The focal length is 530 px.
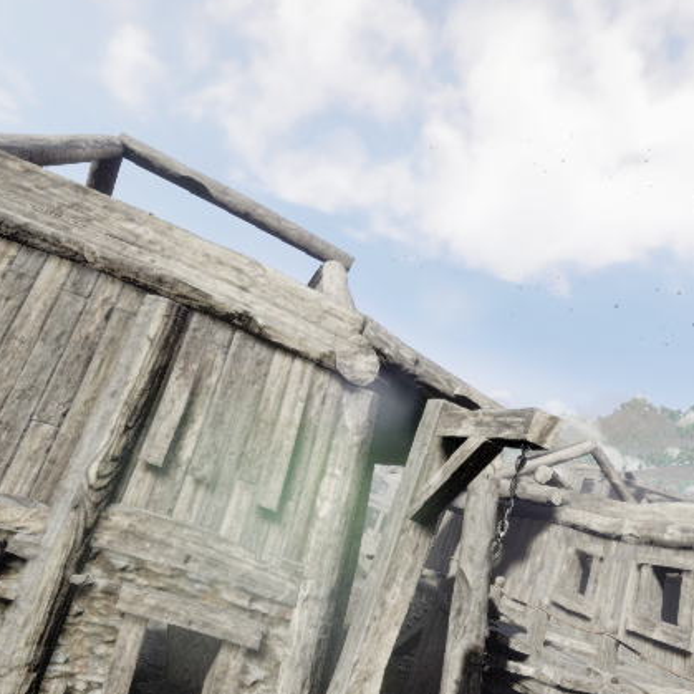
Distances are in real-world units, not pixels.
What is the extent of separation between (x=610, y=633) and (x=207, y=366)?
6.57m

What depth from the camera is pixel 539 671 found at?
7710 mm

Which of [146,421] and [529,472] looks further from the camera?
[529,472]

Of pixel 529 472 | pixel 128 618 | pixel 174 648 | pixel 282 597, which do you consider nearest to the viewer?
pixel 128 618

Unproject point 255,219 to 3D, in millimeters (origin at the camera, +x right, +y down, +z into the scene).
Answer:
(-1802, -2621, 11269)

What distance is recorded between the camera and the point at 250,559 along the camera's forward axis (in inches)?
219

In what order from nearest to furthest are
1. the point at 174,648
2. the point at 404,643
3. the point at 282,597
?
the point at 282,597 < the point at 174,648 < the point at 404,643

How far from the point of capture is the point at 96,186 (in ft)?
37.2

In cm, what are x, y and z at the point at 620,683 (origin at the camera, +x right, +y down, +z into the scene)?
(381, 468, 692)

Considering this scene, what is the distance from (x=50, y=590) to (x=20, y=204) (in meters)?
3.62

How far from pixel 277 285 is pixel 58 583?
3.54 m

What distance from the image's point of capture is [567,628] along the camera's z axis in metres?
10.6

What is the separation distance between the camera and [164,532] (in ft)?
17.7

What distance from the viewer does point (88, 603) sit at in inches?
202

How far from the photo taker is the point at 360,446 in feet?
20.0

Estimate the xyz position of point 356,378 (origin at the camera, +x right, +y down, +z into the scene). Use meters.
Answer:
(0.15, 0.37, 6.24)

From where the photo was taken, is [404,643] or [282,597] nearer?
[282,597]

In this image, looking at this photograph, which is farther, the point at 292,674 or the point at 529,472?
the point at 529,472

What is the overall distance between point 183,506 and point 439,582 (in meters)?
13.0

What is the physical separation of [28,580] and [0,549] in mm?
358

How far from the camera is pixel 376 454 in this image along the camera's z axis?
392 inches

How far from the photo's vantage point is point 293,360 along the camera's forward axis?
6.23 m

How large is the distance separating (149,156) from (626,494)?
18555mm
